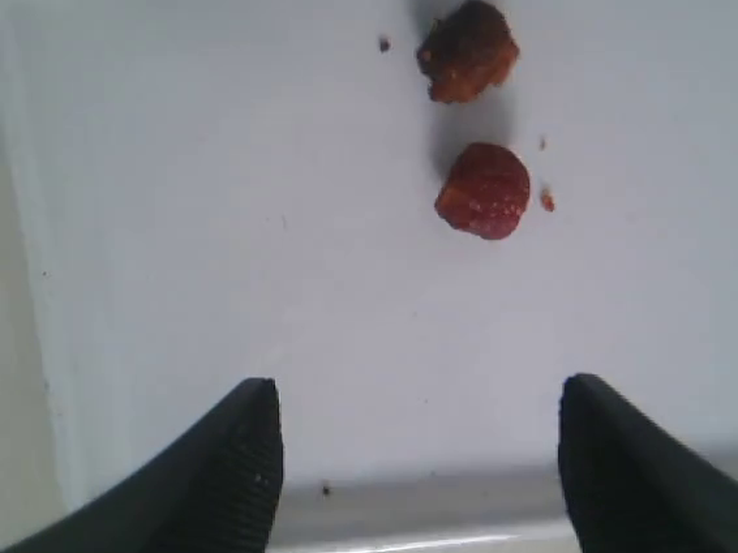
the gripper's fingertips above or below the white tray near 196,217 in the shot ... Below.
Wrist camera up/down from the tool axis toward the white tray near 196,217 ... Up.
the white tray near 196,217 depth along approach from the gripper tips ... 0.082 m.
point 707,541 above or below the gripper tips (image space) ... Below.
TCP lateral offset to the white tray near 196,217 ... Left: 0.065 m.
